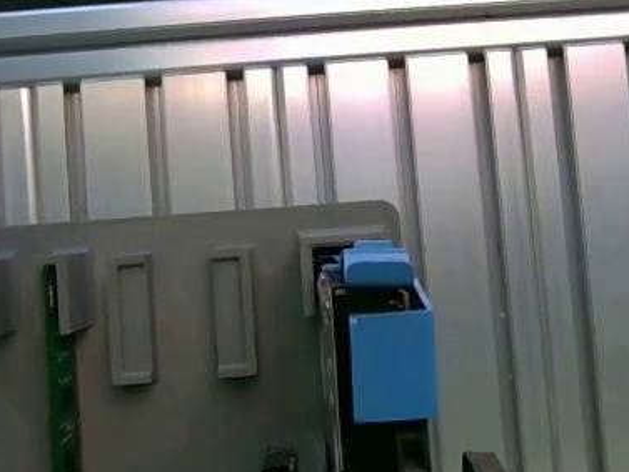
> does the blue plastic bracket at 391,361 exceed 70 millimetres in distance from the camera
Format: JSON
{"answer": true}
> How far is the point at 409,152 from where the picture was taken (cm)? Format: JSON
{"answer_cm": 32.0}
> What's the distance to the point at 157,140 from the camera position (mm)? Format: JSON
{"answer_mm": 321}
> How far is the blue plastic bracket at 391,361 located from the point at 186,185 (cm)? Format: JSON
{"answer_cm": 18.5}
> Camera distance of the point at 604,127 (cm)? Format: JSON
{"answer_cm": 31.8}
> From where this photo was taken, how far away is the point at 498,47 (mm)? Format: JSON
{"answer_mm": 319}
